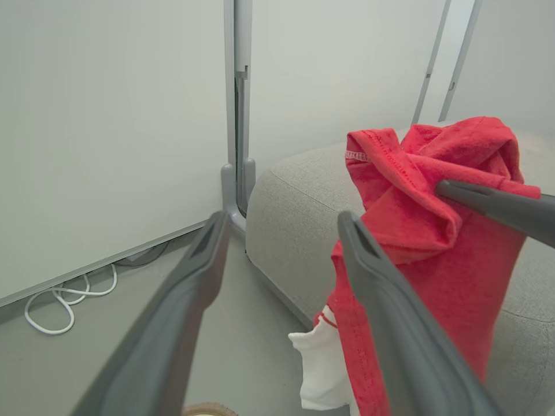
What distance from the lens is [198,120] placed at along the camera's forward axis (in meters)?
0.703

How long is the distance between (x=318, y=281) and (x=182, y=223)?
0.481m

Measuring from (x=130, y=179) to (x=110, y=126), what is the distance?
0.125 metres

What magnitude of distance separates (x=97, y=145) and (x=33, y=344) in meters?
0.430

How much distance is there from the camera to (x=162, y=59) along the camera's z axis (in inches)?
23.21

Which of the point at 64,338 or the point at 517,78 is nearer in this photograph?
the point at 64,338

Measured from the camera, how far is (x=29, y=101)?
486 millimetres

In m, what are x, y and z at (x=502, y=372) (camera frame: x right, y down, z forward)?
(0.237, 0.175, 0.279)

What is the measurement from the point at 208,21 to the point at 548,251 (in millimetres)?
743

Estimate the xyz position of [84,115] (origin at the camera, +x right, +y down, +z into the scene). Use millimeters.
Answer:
(-370, -178, 549)

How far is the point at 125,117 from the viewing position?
0.596 meters

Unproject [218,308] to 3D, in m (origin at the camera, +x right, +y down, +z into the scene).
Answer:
(-0.138, 0.238, 0.679)

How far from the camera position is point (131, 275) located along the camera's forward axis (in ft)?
2.508

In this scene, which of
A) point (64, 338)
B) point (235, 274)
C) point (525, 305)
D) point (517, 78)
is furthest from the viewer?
point (517, 78)

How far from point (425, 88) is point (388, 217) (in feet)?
4.926

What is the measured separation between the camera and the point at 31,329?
617 millimetres

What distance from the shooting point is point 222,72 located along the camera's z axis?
686mm

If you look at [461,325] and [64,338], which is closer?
[461,325]

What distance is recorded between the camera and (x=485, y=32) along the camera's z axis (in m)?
1.092

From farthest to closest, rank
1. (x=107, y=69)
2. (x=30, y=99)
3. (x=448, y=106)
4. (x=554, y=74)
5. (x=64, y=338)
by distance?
(x=448, y=106)
(x=554, y=74)
(x=64, y=338)
(x=107, y=69)
(x=30, y=99)

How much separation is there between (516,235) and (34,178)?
0.711 metres

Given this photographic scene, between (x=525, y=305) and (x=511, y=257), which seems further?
(x=525, y=305)

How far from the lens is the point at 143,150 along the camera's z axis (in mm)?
649
